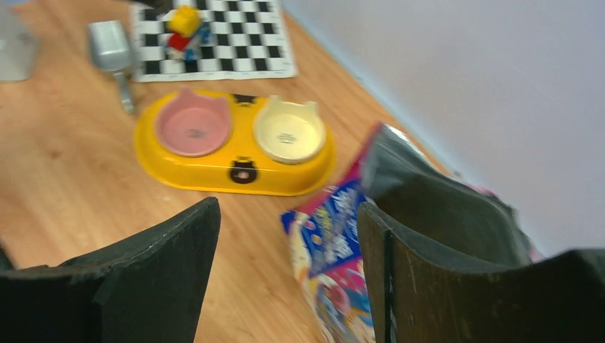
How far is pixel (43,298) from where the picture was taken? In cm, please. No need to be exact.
5

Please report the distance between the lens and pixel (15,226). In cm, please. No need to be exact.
45

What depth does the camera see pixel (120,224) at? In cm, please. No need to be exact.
48

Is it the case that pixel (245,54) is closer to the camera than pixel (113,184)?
no

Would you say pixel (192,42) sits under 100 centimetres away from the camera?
yes

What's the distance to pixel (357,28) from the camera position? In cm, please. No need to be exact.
68

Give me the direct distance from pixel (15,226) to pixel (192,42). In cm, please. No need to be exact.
44

